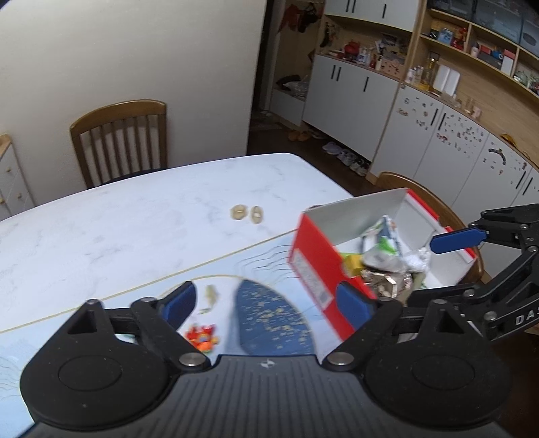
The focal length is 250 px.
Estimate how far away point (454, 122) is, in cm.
133.4
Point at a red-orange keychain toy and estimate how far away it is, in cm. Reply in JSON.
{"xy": [202, 337], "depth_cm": 28.8}
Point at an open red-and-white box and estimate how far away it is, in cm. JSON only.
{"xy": [317, 266], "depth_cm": 34.6}
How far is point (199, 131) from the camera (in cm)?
126.1
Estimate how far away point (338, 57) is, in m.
2.065
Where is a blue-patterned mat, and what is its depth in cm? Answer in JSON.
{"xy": [273, 320], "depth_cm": 33.8}
